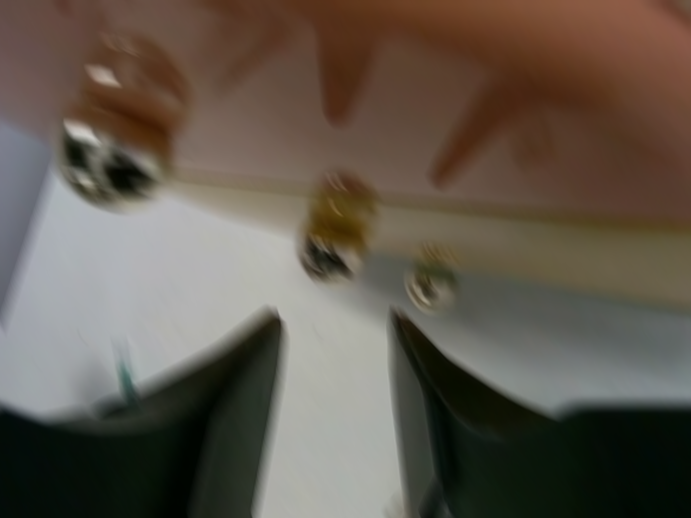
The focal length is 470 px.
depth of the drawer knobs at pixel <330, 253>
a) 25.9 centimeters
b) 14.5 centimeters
b) 14.5 centimeters
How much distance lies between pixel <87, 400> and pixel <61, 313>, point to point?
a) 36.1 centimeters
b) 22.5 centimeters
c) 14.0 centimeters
c) 14.0 centimeters
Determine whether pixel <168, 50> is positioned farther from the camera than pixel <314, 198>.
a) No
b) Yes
a) No
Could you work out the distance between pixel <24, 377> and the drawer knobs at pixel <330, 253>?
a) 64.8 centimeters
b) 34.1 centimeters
a) 64.8 centimeters
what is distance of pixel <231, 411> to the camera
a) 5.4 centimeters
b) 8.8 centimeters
b) 8.8 centimeters
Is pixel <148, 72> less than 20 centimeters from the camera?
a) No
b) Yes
b) Yes
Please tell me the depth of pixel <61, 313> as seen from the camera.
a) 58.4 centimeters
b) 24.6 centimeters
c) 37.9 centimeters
a) 58.4 centimeters
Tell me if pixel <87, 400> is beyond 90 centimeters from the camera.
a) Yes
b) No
b) No
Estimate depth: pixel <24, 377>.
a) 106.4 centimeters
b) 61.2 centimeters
b) 61.2 centimeters
